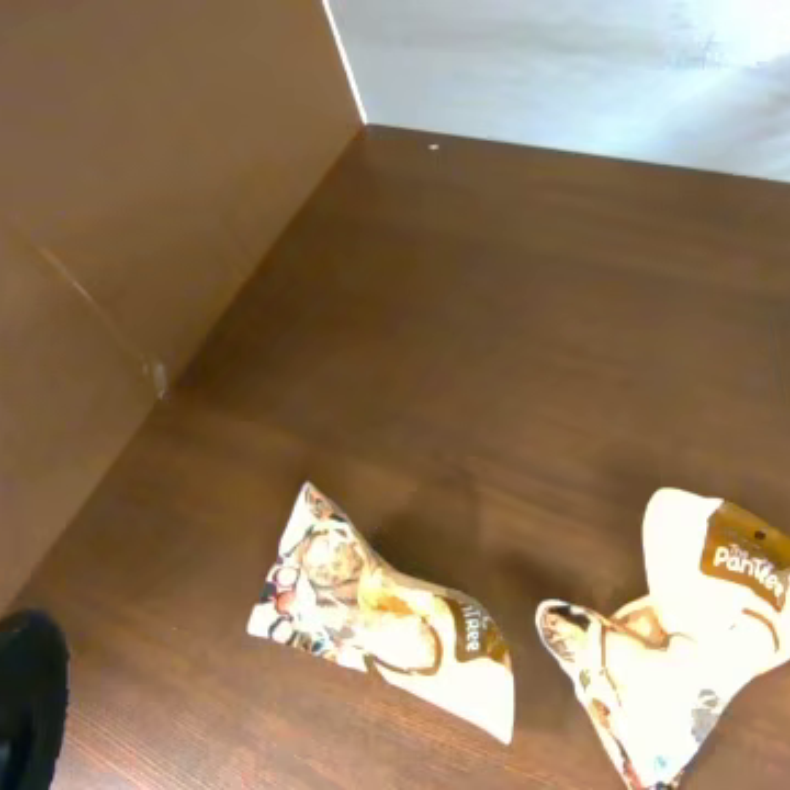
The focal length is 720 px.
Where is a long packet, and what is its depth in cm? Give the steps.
Position in the image: (387, 624)
Edge pixels: (278, 558), (508, 656)
Apparent size = √((508 - 278)² + (656 - 558)²) = 250 px
Real size ≈ 18.0 cm
Distance = focal length · real size / apparent size = 720 · 18.0 / 250 = 51.8 cm
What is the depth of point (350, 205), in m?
0.807
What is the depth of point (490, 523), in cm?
56.6
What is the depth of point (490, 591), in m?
0.536
